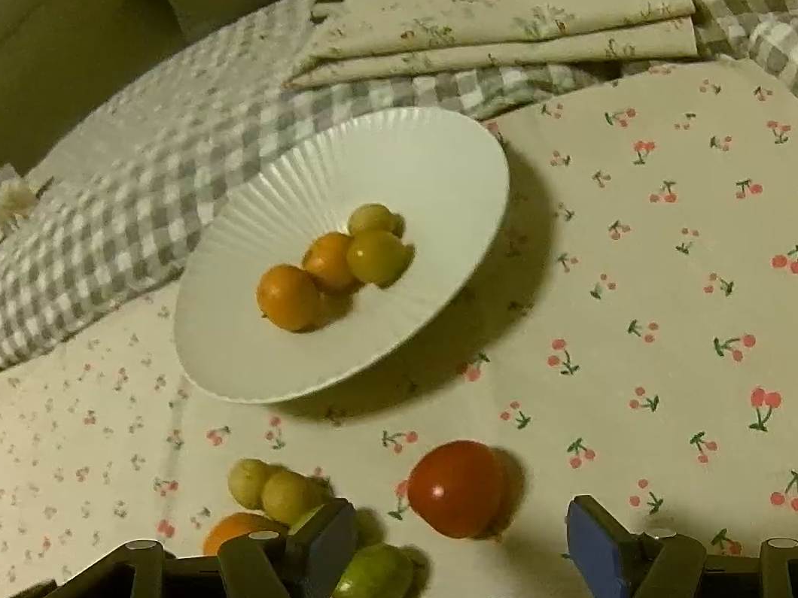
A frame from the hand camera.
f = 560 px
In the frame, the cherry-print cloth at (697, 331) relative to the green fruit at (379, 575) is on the right.
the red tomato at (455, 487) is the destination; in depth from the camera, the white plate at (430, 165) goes closer
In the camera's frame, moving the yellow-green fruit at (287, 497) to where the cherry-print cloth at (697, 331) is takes 18 centimetres to the right, 7 centimetres up and 2 centimetres back.
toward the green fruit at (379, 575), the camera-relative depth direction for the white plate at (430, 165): closer
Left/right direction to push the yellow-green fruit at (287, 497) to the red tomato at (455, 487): right.
